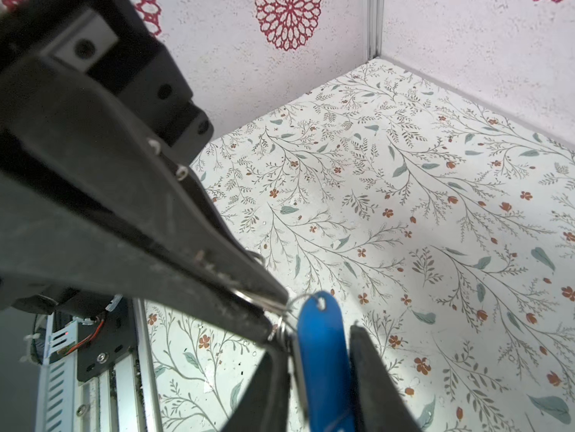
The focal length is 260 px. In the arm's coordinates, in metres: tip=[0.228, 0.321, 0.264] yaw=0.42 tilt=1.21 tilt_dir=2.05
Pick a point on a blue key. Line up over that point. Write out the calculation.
Blue key: at (320, 356)
Going straight down, the gripper lands at: (319, 342)
Offset right in the picture ≈ 0.002 m
Offset up in the picture ≈ -0.008 m
Picture right, in the arm's axes = (cos(yaw), sin(yaw)) = (cos(0.42), sin(0.42)) = (0.913, 0.408)
Picture up, in the arm's axes = (-sin(yaw), cos(yaw)) = (-0.408, 0.913)
Move = offset right · picture right + offset up · picture up = 0.002 · (0.913, 0.408) + (-0.008) · (-0.408, 0.913) = (0.005, -0.006) m
Target = tip + move = (0.228, 0.321) + (0.005, -0.006) = (0.233, 0.315) m
Length of the move = √(0.005² + (-0.006)²) = 0.008 m
Already lined up (within 0.02 m)? 0.008 < 0.02, so yes
